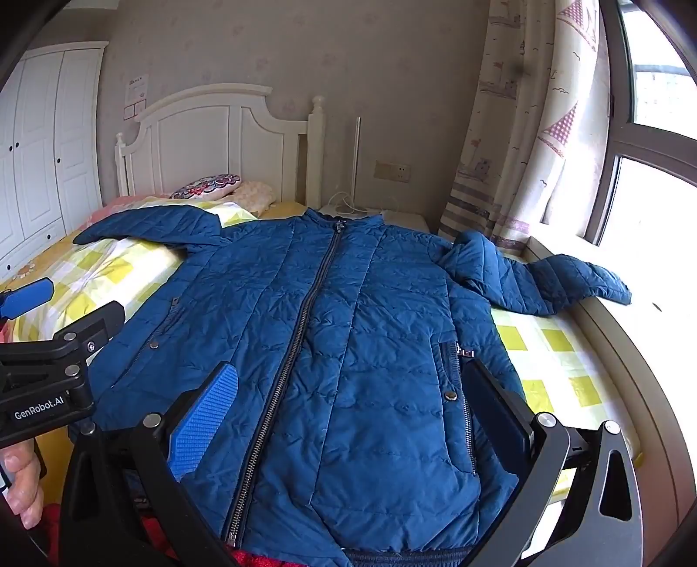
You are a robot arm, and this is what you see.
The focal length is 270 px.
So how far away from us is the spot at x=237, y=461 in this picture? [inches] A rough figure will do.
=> about 7 in
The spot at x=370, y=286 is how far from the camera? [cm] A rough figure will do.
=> about 41 cm
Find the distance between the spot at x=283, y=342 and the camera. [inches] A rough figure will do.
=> about 12 in
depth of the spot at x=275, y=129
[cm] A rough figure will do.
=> about 115 cm
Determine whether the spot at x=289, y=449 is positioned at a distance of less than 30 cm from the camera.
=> yes
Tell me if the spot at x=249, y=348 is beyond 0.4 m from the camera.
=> no
